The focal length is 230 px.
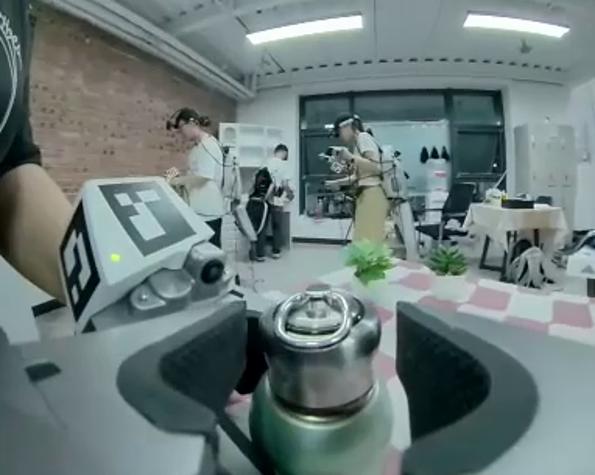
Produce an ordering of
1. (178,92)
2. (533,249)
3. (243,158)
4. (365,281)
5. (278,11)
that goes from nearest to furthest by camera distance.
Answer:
(365,281) → (533,249) → (278,11) → (178,92) → (243,158)

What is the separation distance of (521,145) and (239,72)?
15.123 ft

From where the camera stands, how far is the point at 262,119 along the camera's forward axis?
3.737 meters

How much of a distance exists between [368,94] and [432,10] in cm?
189.1

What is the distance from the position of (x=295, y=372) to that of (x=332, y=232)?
12.657 ft

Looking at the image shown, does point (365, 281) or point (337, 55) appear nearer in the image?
point (365, 281)

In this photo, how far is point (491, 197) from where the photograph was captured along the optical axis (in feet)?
6.535

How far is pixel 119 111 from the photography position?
1.877m

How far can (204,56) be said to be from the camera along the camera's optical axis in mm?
2675

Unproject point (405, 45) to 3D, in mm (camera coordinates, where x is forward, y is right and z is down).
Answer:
(2295, 1445, -2538)

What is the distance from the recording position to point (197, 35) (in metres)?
2.130

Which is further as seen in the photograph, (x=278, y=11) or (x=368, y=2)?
(x=278, y=11)

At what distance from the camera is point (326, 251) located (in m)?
3.425

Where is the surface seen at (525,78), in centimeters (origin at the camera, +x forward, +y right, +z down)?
(214.1, 359.2, -232.5)

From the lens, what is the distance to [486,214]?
1.901m

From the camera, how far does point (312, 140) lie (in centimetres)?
387.5

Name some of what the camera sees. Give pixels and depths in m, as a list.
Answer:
- steel lid (318, 358): 0.083 m

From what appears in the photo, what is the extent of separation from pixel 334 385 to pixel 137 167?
9.571 ft
